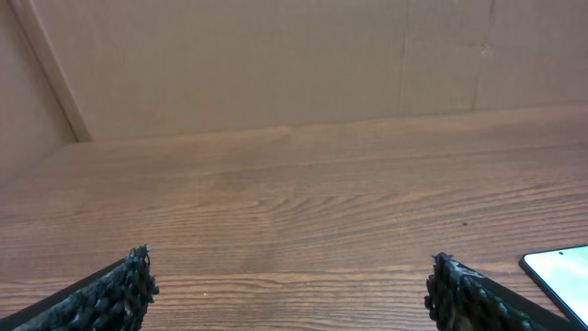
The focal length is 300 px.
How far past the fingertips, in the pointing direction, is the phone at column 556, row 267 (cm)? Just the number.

12.6

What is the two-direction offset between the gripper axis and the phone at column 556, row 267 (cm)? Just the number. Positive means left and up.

-23.3, -12.4

